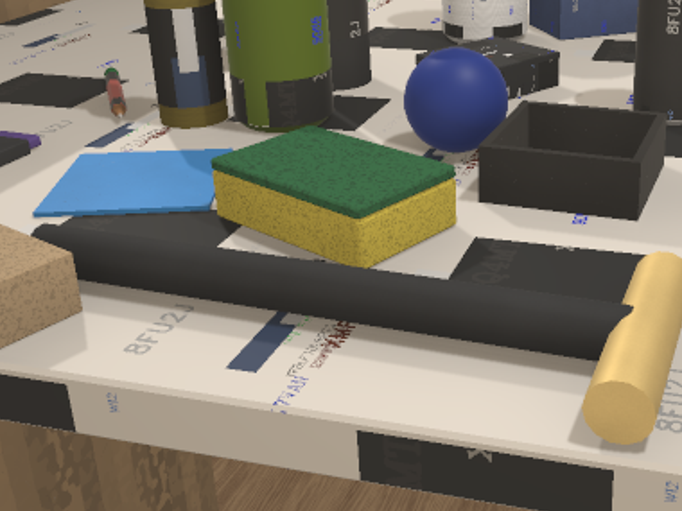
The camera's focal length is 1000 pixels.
Can you measure the ball at (454,99) to the spot at pixel (47,262) (centimeters)? Roughly is fine.
26cm
Can you measure the spot at pixel (415,76) to the spot at pixel (42,303) (centimeters)? Roughly is fine.
27cm
Can you measure the spot at pixel (530,70) to the spot at pixel (519,264) (centimeters)? Roughly is fine.
29cm
Can you measure the spot at pixel (76,112) to the spot at pixel (415,291) (centimeters)? Roughly is fine.
43cm
the depth at the ball at (454,99) (centimeters)? Roughly is fine.
60cm
